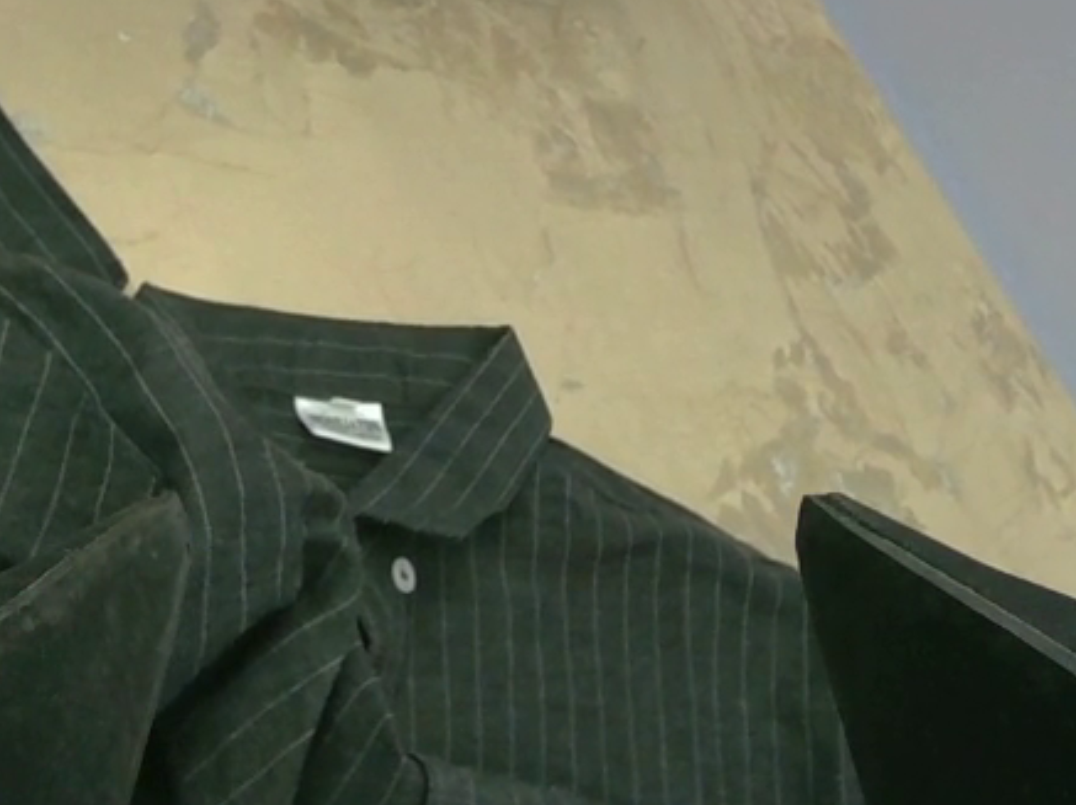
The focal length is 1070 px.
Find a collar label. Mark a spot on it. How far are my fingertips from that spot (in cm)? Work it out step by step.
Where the fingertips would meet: at (492, 514), depth ~ 14.6 cm
Collar label: at (341, 419), depth ~ 38.1 cm
Ahead = object depth - fingertip depth = 38.1 - 14.6 = 23.5 cm
Right of the fingertips ~ -5.8 cm
Down from the fingertips ~ 2.4 cm
Total distance = sqrt(ahead**2 + right**2 + down**2) = sqrt(23.5**2 + (-5.8)**2 + 2.4**2) = 24.3 cm
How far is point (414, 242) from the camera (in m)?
0.449
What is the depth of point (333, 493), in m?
0.294
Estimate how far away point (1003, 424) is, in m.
0.565
